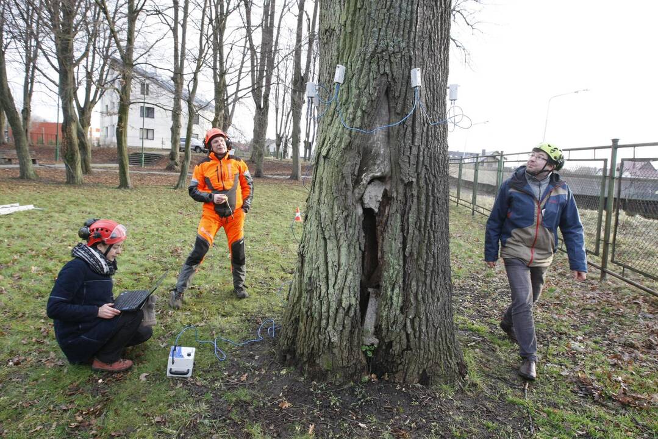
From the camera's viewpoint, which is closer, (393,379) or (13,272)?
(393,379)

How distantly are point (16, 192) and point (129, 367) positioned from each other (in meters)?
10.4

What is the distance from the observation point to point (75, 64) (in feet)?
43.5

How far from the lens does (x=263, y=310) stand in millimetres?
4328

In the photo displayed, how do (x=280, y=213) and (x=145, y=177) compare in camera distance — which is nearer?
(x=280, y=213)

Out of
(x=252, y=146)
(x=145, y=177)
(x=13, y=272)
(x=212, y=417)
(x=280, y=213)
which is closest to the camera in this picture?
(x=212, y=417)

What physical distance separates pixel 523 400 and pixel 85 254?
337 centimetres

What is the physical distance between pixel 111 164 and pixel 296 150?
43.2 ft

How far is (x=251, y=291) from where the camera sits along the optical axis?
16.0ft

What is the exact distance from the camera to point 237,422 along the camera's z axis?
8.75ft

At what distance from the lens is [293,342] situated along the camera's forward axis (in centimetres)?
321

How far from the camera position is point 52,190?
38.5 feet

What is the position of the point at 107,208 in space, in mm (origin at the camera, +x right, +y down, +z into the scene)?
(-5402, -275, 9812)

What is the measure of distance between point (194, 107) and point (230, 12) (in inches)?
147

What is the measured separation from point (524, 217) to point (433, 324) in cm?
122

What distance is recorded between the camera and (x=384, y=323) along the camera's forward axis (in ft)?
9.79

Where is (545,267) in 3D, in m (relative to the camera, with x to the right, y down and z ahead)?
(1.85, 0.41, 3.44)

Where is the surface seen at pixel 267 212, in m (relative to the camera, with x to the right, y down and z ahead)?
(-1.69, -0.19, 11.04)

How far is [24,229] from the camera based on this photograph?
6953mm

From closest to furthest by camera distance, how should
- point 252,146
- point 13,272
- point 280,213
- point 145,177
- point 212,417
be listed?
point 212,417, point 13,272, point 280,213, point 145,177, point 252,146

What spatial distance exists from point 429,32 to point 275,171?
2549 centimetres

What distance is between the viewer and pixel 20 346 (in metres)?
3.43
